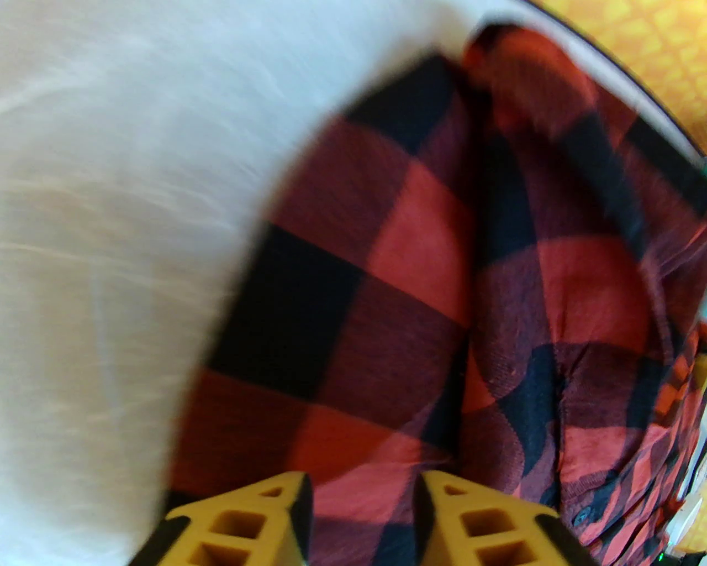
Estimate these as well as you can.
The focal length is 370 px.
1. For this image, determine the depth of the spot at pixel (x=555, y=210).
A) 4.5 cm
B) 9.4 cm
C) 2.1 cm
D) 19.9 cm
B
2. From the camera, how far is the spot at pixel (x=375, y=147)?
A) 2.2 cm
B) 21.2 cm
C) 10.0 cm
D) 4.7 cm
C
3. the camera and the spot at pixel (x=485, y=502) less than 10 cm apart?
A) Yes
B) No
A
4. How far does the spot at pixel (x=152, y=479) lie from the point of view of this shot?
A) 11.9 cm
B) 8.0 cm
B
5. So how far is the spot at pixel (x=152, y=479) from the spot at pixel (x=426, y=440)?
A) 4.6 cm
B) 1.5 cm
C) 8.2 cm
D) 2.6 cm
C
